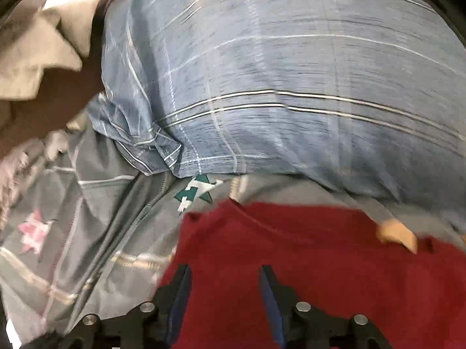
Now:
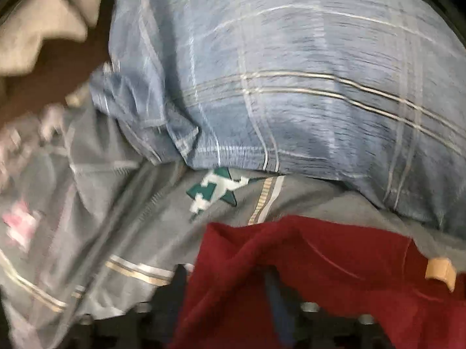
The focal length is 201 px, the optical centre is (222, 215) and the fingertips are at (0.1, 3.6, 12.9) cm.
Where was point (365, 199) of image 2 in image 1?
[317, 184]
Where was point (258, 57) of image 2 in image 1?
[218, 83]
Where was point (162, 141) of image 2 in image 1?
[152, 156]
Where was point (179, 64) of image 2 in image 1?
[161, 92]
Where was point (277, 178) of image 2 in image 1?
[242, 176]
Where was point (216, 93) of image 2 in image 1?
[191, 114]
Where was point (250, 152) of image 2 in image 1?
[223, 160]
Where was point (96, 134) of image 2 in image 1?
[97, 153]
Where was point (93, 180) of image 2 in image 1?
[98, 191]
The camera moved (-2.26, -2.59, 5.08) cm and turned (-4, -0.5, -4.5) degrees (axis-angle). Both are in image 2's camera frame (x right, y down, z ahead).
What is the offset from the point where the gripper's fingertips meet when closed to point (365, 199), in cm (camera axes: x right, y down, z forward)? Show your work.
Same point in image 1: (317, 184)
Lens distortion: too large to triangulate
Depth by eye ≈ 15.6 cm
Right of the camera ≈ 13.7 cm
Down from the camera ≈ -1.5 cm
Offset = (right, down, depth) - fingertips = (13.7, -1.5, 15.6) - (0.1, 3.6, 12.9) = (13.6, -5.1, 2.7) cm
Between the fingers? no
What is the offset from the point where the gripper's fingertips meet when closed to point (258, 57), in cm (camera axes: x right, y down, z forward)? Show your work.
Same point in image 1: (218, 83)
Lens distortion: too large to triangulate
Depth by eye ≈ 13.7 cm
Right of the camera ≈ 3.3 cm
Down from the camera ≈ -14.2 cm
Offset = (right, down, depth) - fingertips = (3.3, -14.2, 13.7) - (0.1, 3.6, 12.9) = (3.2, -17.8, 0.8) cm
Between the fingers? no
